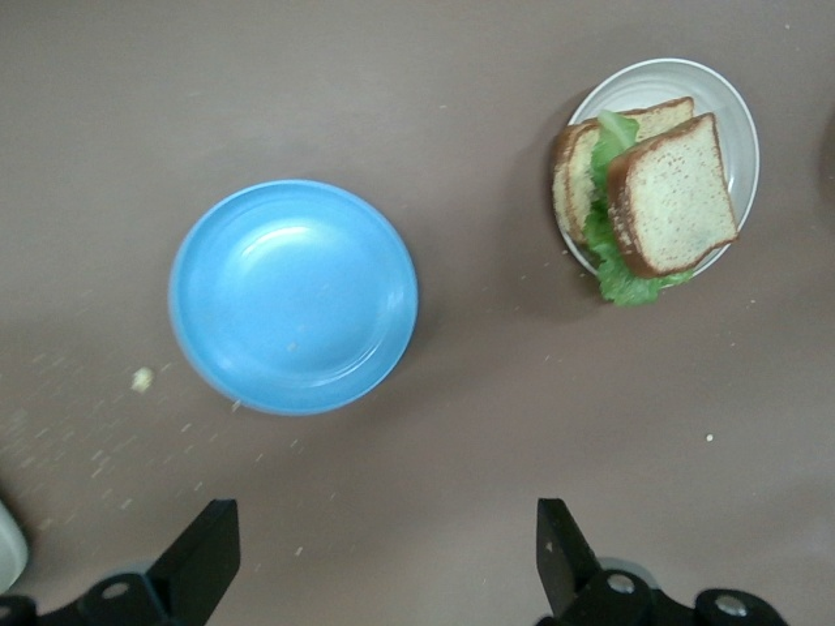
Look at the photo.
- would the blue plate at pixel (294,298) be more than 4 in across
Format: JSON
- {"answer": true}
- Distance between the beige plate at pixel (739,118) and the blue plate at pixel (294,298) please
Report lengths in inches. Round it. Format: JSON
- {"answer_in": 17}
